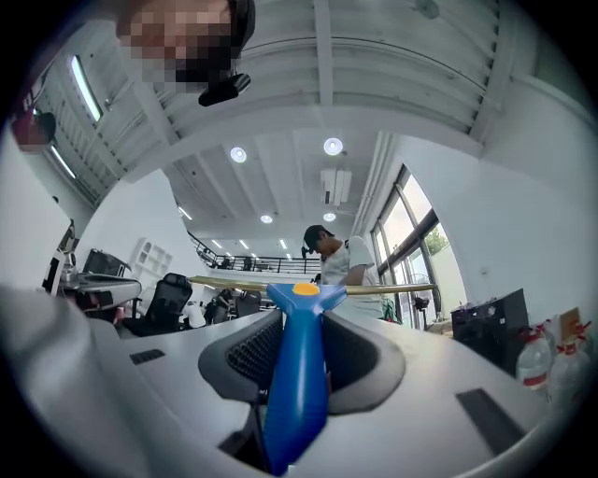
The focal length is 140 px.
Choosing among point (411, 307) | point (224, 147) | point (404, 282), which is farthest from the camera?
point (224, 147)

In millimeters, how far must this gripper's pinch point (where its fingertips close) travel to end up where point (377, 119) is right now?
1673

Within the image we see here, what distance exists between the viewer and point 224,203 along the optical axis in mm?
7081

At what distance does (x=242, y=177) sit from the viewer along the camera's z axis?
19.016 feet

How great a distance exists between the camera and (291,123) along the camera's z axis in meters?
1.139

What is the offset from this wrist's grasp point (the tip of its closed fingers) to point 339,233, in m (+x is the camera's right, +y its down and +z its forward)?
(2.115, -0.424, 7.582)

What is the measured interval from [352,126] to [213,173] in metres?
6.664

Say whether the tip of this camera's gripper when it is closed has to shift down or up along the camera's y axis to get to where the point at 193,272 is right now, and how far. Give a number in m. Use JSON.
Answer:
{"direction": "down", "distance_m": 1.080}

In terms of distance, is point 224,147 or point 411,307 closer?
point 411,307

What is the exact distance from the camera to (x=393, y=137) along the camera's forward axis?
3.026 m

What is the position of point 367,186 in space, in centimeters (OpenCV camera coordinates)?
(231.8, -191.2, 453.1)

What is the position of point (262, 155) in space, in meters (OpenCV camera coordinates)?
(-1.537, -3.316, 4.912)

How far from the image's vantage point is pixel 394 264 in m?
4.168

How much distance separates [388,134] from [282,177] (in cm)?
417.8

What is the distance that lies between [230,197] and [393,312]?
846.7 centimetres

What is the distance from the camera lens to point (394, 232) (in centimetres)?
432.7

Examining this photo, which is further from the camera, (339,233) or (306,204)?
(339,233)

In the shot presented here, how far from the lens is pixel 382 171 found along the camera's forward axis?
405.0cm

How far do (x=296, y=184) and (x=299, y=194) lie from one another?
0.551 meters

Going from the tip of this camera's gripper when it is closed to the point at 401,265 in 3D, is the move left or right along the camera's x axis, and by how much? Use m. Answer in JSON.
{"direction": "right", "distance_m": 3.057}

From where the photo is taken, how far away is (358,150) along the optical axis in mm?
4213

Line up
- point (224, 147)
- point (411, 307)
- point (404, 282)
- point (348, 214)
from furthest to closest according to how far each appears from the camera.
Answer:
point (348, 214) > point (224, 147) > point (404, 282) > point (411, 307)

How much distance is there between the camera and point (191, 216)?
7.960 meters

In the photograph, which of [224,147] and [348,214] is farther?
[348,214]

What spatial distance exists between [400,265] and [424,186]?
2.577 m

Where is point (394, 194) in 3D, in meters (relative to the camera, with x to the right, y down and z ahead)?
(3.189, -1.577, 4.219)

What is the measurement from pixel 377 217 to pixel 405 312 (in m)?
3.740
